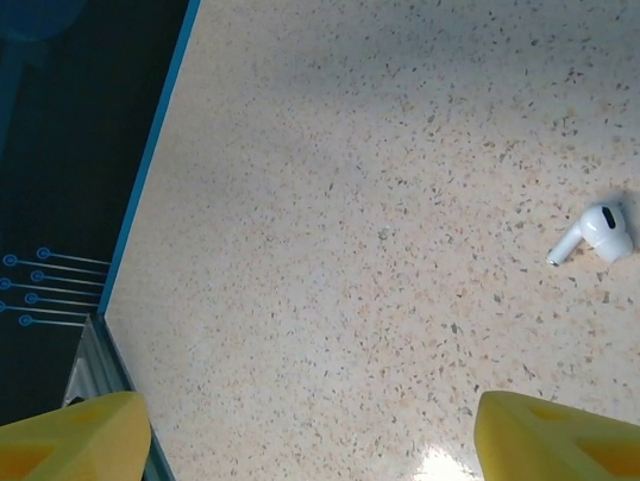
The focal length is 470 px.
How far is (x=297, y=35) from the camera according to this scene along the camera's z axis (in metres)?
0.398

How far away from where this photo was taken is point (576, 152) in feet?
0.663

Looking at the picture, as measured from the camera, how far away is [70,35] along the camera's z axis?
23.60 inches

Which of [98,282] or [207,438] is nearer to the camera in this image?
[207,438]

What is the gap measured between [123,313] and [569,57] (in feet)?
1.878

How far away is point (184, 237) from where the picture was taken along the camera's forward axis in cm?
49.9

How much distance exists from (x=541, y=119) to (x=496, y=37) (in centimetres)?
5.8

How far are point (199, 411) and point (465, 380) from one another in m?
0.268

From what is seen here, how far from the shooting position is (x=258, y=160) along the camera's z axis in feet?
1.337

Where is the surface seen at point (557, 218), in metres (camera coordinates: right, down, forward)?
(0.102, -0.010, 0.203)

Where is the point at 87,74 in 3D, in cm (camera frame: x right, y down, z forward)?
(-31.9, -22.8, 62.4)

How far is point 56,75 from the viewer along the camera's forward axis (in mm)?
606

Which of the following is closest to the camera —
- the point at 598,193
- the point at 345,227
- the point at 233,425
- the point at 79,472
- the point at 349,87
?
the point at 79,472

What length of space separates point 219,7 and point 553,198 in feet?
1.581

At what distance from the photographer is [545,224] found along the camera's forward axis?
0.207 metres

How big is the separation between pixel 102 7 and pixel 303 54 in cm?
39.1

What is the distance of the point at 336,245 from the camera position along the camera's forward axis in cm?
30.9

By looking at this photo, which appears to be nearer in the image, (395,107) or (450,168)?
(450,168)

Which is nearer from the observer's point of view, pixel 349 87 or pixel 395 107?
pixel 395 107

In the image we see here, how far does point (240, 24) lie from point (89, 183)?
1.135 ft

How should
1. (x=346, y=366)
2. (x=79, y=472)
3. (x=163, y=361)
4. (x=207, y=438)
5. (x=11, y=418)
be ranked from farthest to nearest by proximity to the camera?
(x=11, y=418) → (x=163, y=361) → (x=207, y=438) → (x=346, y=366) → (x=79, y=472)

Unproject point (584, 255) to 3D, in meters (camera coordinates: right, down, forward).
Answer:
(0.108, 0.006, 0.192)

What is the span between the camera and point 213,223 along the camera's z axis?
45.2 cm
